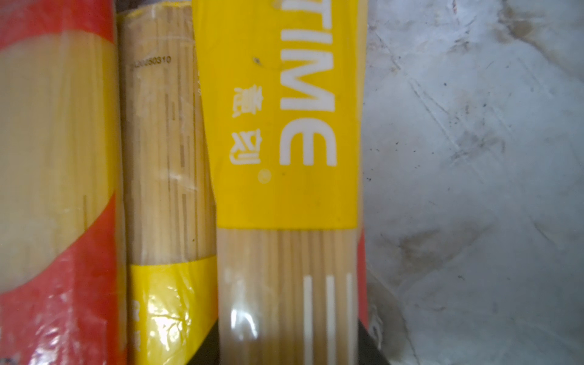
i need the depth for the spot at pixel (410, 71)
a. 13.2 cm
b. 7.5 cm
a. 13.2 cm
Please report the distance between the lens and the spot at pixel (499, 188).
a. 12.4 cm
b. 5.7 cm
a. 12.4 cm
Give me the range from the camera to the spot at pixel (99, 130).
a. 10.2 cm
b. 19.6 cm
a. 10.2 cm
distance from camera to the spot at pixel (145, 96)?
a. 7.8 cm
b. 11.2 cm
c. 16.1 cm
b. 11.2 cm
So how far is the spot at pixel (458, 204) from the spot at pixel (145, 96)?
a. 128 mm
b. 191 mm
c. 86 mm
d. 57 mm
b. 191 mm
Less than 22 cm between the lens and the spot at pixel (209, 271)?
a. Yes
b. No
a. Yes
